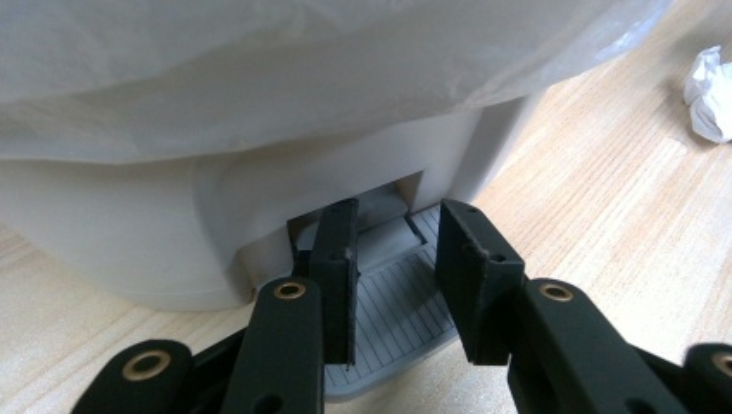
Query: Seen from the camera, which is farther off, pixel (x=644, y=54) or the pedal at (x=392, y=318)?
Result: pixel (x=644, y=54)
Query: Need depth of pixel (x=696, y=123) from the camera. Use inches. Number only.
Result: 7
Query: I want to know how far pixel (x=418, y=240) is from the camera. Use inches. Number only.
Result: 4
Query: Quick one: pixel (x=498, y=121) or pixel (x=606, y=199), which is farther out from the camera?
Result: pixel (x=606, y=199)
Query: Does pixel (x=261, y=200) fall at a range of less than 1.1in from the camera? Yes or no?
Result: No.
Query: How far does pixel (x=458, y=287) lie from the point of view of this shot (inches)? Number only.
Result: 3
